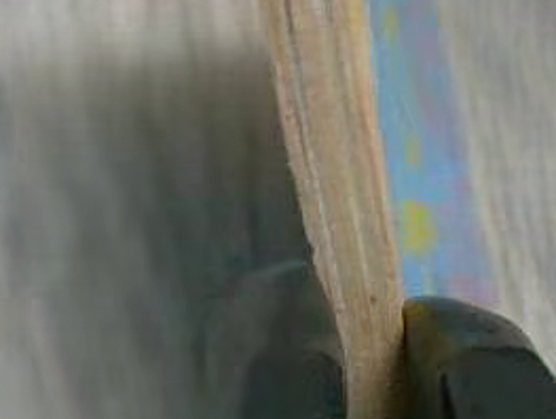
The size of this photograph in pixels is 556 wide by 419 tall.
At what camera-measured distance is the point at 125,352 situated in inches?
6.55

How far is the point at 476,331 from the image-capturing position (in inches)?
3.09

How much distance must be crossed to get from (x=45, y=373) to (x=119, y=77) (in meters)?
0.085

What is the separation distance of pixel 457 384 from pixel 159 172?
0.459ft

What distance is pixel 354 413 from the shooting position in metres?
0.086

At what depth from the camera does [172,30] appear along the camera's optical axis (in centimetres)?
23.8

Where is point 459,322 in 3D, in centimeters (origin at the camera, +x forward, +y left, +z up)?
(8.1, -1.7, -1.1)

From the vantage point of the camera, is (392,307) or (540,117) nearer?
(392,307)

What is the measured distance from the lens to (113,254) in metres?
0.177

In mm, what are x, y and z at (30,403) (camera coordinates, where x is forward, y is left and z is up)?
(148, 43, -33)

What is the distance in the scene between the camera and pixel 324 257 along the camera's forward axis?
0.088m

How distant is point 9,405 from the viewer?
0.476ft

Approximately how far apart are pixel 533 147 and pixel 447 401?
390mm

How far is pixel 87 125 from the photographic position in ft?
0.635

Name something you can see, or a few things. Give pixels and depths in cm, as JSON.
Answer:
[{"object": "thick cardboard book", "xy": [335, 178], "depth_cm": 8.7}]

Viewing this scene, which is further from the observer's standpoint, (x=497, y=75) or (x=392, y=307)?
(x=497, y=75)
